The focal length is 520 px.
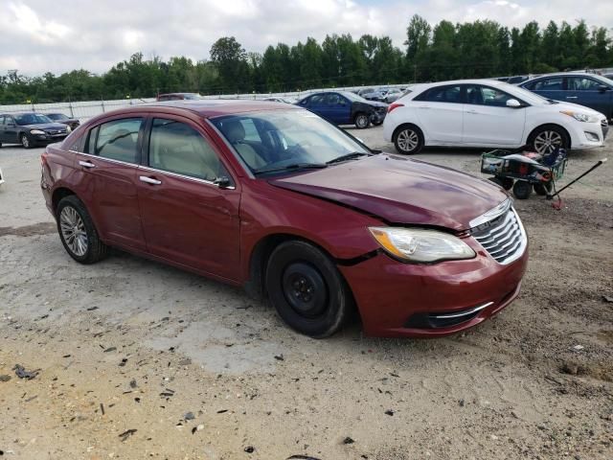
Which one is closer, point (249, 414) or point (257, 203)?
point (249, 414)

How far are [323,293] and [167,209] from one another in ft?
5.30

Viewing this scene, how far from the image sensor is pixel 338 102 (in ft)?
65.3

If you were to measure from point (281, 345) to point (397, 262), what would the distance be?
1.10m

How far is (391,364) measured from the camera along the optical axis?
3373mm

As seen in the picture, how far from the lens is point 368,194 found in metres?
3.46

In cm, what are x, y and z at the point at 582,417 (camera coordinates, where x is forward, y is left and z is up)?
(277, -148, -100)

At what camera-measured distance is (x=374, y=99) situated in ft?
113

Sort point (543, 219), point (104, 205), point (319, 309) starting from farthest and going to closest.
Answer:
point (543, 219) → point (104, 205) → point (319, 309)

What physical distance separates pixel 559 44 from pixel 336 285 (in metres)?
85.2

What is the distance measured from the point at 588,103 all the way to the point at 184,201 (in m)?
14.5

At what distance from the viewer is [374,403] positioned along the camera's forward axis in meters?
2.99

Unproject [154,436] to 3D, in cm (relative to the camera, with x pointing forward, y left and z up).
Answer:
(279, 82, -111)

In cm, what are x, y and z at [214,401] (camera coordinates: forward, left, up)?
(308, 55, -102)

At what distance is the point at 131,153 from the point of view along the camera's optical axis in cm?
467

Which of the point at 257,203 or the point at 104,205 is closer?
the point at 257,203

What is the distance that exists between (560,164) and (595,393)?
525 centimetres

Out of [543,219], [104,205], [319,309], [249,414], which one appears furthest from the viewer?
[543,219]

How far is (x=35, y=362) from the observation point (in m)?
3.63

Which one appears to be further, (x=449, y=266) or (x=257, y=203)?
(x=257, y=203)

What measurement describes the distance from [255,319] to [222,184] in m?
1.09

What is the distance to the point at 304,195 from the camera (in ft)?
11.6

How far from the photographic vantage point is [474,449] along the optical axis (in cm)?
258
